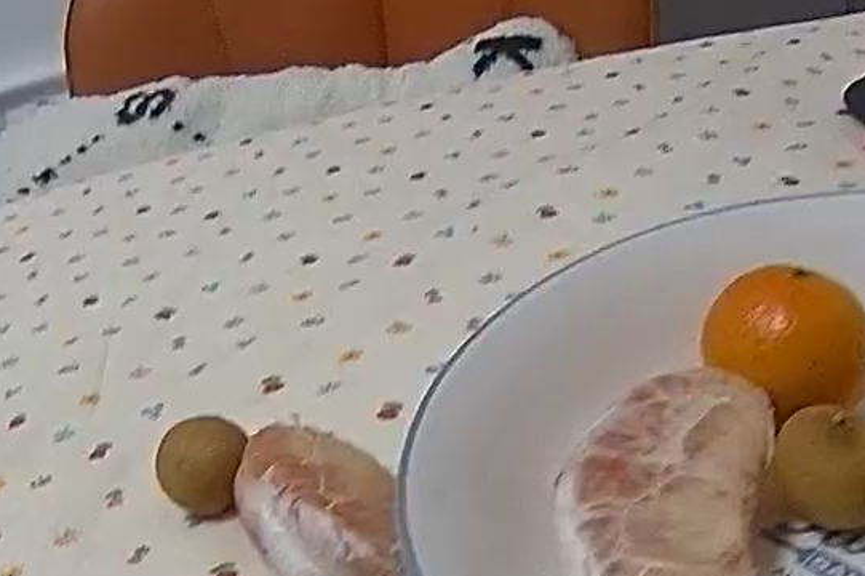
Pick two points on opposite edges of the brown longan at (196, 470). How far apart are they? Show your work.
True size ≈ 2.8 cm
Edge pixels: (187, 518), (208, 414)
Size in the image = √((208 - 187)² + (518 - 414)²) = 106 px
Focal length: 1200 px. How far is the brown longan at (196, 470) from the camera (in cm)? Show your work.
Distance = focal length · true size / size in the image = 1200 · 2.8 / 106 = 31.7 cm
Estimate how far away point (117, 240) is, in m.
0.499
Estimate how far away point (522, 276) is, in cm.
38.7
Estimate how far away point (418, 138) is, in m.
0.513
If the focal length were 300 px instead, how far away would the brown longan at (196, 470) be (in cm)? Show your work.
Distance = focal length · true size / size in the image = 300 · 2.8 / 106 = 7.9 cm
